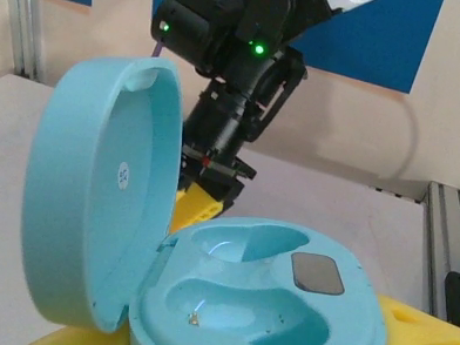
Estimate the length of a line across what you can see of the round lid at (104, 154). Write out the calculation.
Actual size ~ 4.0 cm
Edges: (80, 325), (118, 59)
Apparent size = sqrt((118 - 80)**2 + (325 - 59)**2) = 269 px
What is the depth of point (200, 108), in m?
0.405
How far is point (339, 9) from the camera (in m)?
0.344
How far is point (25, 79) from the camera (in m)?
0.781
